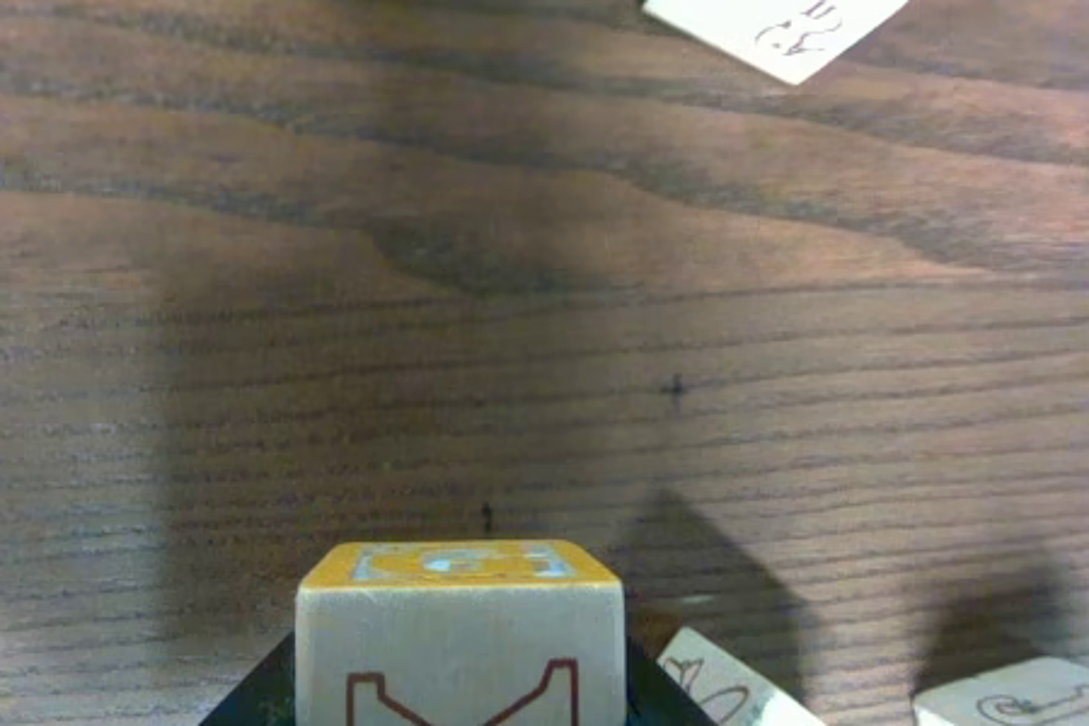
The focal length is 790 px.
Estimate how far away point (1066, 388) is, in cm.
14.2
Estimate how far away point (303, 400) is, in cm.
12.4
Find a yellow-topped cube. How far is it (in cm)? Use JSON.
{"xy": [458, 635], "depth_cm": 7.1}
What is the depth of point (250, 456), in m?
0.122
